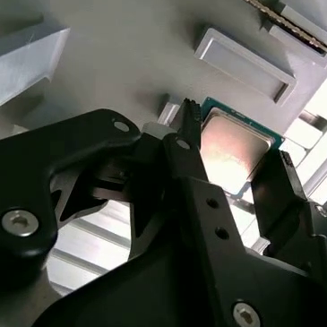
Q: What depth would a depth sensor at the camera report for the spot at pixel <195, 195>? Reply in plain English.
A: From the viewpoint of this photo, the spot at pixel <195, 195> is 9 cm away.
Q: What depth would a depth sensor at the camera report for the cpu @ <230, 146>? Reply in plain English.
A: From the viewpoint of this photo, the cpu @ <230, 146> is 15 cm away.
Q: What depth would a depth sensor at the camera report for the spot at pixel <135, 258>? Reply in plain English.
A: From the viewpoint of this photo, the spot at pixel <135, 258> is 8 cm away.
